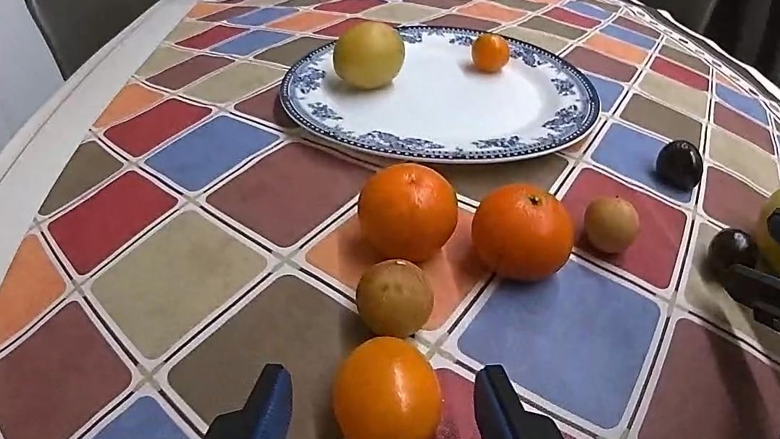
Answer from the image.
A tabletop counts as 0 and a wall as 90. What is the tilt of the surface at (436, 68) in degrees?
2 degrees
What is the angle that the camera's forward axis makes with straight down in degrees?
48 degrees
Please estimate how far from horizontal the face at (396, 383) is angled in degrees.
16 degrees
